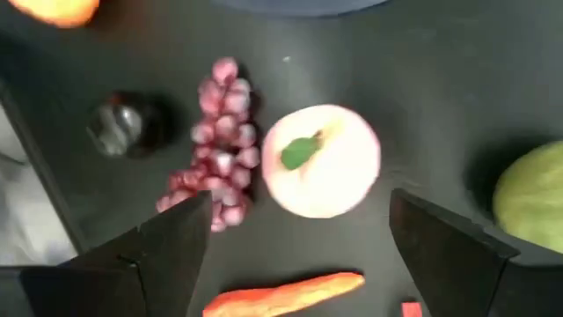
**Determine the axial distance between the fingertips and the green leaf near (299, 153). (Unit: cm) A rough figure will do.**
Approximately 5 cm.

